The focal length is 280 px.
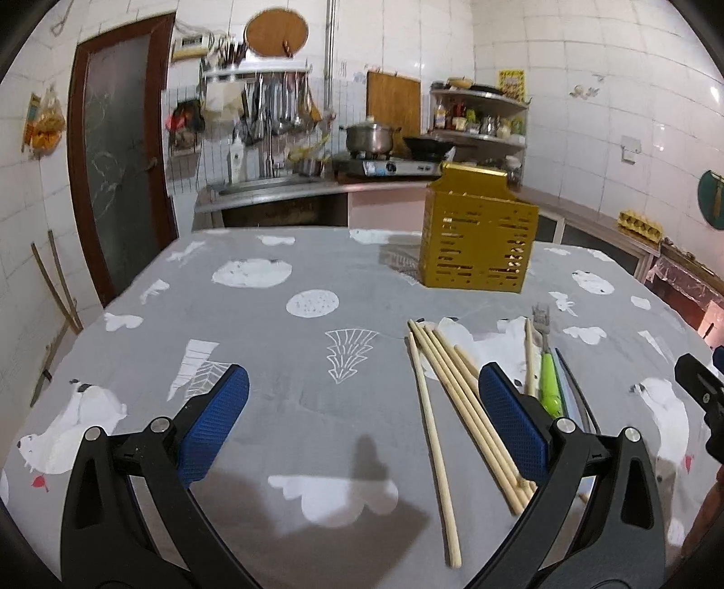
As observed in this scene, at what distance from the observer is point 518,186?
1658 millimetres

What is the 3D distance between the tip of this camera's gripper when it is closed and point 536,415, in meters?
0.083

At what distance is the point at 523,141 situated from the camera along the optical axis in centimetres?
159.4

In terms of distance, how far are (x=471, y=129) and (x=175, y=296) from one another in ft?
6.709

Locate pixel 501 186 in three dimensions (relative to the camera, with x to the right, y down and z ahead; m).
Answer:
(0.214, -0.156, 0.372)

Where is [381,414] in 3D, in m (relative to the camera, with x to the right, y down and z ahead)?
(0.015, 0.095, 0.198)

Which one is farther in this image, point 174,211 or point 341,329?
point 174,211

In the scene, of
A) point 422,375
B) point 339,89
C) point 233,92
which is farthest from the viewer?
point 339,89

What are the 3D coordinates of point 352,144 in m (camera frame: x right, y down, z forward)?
(-0.050, -0.733, 1.291)

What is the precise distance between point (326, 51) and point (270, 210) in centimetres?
111.2

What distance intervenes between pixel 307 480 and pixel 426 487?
0.252ft

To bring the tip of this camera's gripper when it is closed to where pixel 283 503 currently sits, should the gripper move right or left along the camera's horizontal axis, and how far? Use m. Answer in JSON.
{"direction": "left", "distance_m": 0.048}

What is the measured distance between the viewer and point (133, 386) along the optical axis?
18.4 cm

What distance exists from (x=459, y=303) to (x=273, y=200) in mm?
845

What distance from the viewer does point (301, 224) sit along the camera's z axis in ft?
3.807

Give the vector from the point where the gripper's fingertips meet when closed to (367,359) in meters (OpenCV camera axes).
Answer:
(0.005, 0.030, 0.121)

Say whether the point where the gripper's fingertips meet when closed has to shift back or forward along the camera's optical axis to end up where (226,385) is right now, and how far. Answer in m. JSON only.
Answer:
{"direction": "back", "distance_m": 0.043}

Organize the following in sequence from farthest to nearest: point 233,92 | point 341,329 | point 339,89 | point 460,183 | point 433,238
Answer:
point 339,89 > point 233,92 > point 460,183 > point 433,238 > point 341,329

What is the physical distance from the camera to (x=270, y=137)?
1266 millimetres

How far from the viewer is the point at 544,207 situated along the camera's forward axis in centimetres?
119.3

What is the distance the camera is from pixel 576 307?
0.328 m

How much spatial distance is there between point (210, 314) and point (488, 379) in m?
0.302

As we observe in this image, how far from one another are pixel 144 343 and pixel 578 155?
87.29 inches

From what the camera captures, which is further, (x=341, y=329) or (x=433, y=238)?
(x=433, y=238)

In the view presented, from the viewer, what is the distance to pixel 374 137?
1.244 meters

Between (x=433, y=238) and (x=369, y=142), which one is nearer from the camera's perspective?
(x=433, y=238)

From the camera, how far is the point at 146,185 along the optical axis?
1094mm
